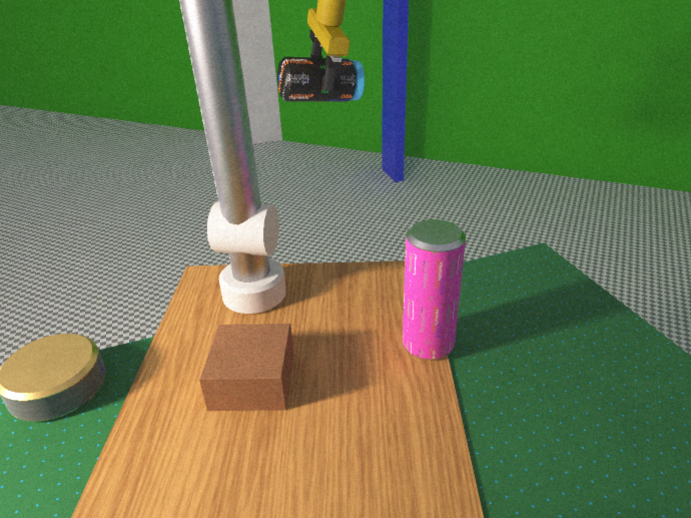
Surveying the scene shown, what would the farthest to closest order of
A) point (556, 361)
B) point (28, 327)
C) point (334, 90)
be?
point (28, 327), point (334, 90), point (556, 361)

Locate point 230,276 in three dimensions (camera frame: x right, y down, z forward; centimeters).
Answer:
(-12.7, 1.9, 59.9)

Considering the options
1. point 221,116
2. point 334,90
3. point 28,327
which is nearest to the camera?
point 221,116

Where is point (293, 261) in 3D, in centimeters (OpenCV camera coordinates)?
(-19.6, 0.8, 205.0)

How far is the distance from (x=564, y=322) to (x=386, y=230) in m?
1.660

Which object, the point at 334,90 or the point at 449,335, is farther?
the point at 334,90

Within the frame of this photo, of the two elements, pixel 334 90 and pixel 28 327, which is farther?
pixel 28 327

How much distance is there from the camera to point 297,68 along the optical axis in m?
0.827

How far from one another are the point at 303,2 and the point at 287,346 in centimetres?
255.8

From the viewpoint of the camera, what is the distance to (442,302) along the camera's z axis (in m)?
0.483

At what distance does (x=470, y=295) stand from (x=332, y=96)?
0.429m

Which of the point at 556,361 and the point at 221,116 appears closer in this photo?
the point at 221,116

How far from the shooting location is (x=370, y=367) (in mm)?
521

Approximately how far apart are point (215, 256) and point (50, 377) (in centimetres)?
163.3

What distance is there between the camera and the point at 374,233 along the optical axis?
220.1 centimetres

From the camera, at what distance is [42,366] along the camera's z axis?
1.616 feet

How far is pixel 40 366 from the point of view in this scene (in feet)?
1.616

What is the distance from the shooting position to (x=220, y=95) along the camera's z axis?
0.472m

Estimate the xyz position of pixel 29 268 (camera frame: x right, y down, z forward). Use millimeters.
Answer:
(-1199, 34, 2068)

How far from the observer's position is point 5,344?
1.706 m

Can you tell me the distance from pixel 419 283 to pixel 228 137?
8.64 inches

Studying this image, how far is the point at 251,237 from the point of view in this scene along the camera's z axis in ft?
1.793

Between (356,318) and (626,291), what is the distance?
1570mm
